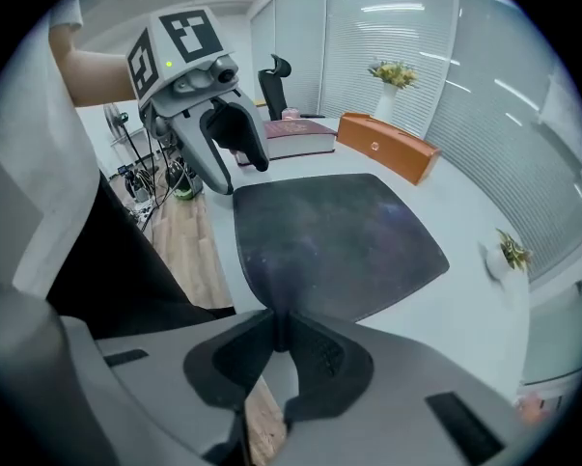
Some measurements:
[request] Looking at this photo, what's the depth of pixel (180,225)?
[reply] 44.3 inches.
[request] Is it pixel (244,176) or pixel (235,271) that's farther from the camera?
[reply] Pixel (244,176).
[request] Depth to pixel (399,265), please.
[reply] 5.4 inches.
[request] Check: pixel (237,259) nearer than 9 inches to camera?
[reply] Yes.
